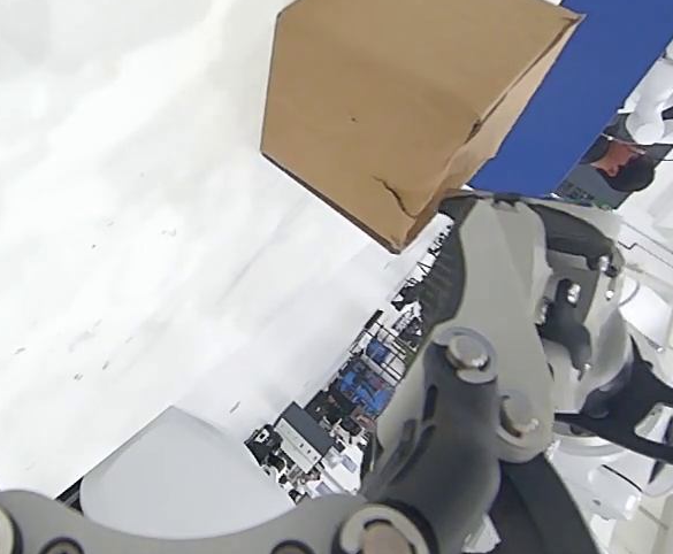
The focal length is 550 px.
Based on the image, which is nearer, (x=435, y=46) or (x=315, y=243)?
(x=435, y=46)

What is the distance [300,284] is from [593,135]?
3.024ft

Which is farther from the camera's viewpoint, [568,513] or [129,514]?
[129,514]

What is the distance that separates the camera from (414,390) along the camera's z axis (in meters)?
0.093

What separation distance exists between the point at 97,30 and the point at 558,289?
0.202 metres

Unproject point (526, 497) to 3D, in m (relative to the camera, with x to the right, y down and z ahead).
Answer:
(0.026, 0.030, 0.091)

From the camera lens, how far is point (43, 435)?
0.275m

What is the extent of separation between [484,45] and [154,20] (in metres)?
0.119

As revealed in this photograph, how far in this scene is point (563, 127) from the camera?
1243mm

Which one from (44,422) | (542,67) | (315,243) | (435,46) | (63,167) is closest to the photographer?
(63,167)

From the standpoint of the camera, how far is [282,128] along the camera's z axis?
0.801 feet

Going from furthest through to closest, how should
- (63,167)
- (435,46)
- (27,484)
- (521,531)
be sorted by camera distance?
(27,484), (435,46), (63,167), (521,531)

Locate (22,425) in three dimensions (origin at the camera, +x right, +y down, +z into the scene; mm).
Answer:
(-147, 75, 247)

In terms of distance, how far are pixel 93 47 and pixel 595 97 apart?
122.2cm

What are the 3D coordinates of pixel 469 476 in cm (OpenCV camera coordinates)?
(1.6, 2.4, 7.8)

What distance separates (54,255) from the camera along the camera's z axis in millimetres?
179

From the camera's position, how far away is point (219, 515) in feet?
1.789

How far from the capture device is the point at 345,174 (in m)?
0.245

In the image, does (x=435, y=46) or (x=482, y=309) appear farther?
(x=435, y=46)

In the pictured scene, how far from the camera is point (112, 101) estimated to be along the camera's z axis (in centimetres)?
15.1

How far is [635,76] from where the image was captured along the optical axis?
1.126m

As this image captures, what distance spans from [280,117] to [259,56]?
1.46 inches

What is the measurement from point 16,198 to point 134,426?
29.7 centimetres
